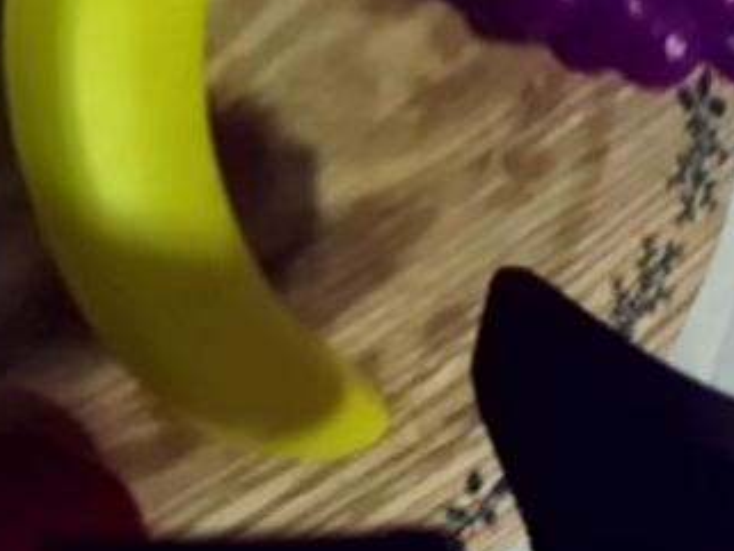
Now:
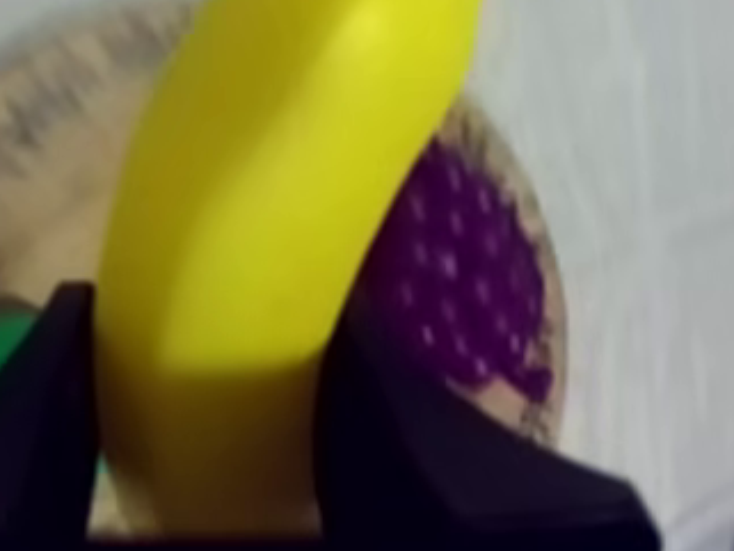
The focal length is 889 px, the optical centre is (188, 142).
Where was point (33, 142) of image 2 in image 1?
out of view
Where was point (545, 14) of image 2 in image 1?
out of view
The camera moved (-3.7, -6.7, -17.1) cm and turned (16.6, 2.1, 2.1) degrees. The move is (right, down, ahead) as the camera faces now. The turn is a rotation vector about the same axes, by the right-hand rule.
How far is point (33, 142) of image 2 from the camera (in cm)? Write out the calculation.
Same point in image 1: out of view, so can't triangulate
Depth ~ 32.3 cm
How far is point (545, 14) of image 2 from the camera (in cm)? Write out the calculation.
Same point in image 1: out of view, so can't triangulate
Depth ~ 42.1 cm
